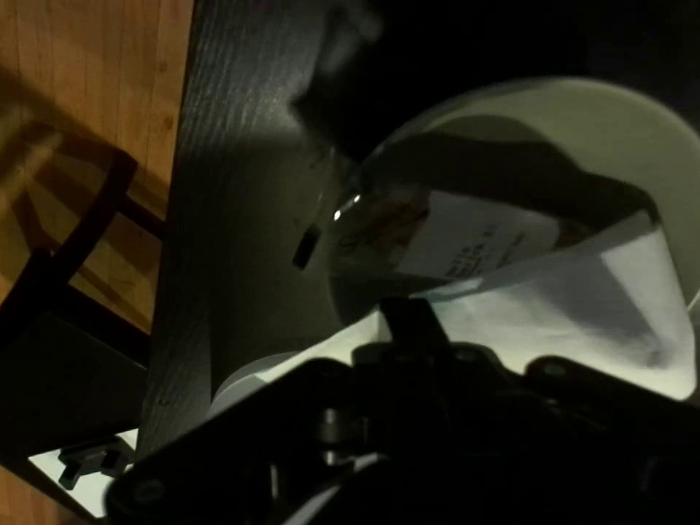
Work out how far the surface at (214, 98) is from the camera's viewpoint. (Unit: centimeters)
Roughly 25.7 cm.
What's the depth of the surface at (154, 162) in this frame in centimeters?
It's roughly 110.2 cm from the lens.
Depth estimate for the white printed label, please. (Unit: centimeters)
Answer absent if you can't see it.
Approximately 21.6 cm.
